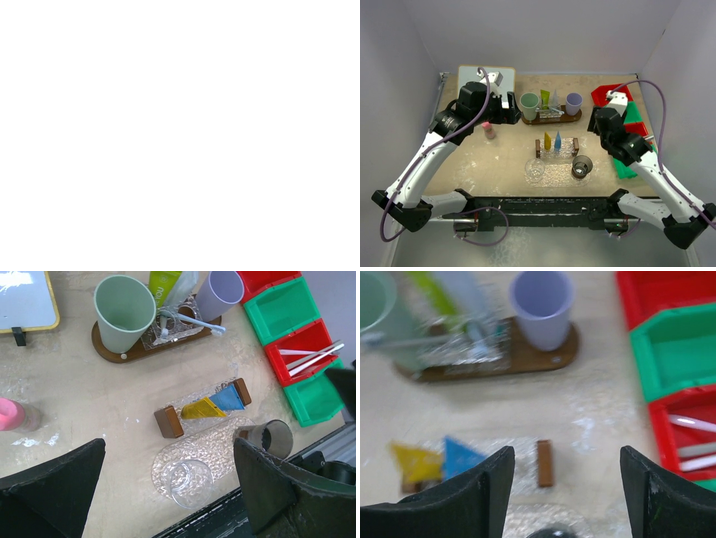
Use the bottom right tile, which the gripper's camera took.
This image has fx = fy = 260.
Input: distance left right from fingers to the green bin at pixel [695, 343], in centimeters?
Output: 21.8 cm right
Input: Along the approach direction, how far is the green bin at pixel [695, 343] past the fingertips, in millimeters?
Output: 300 mm
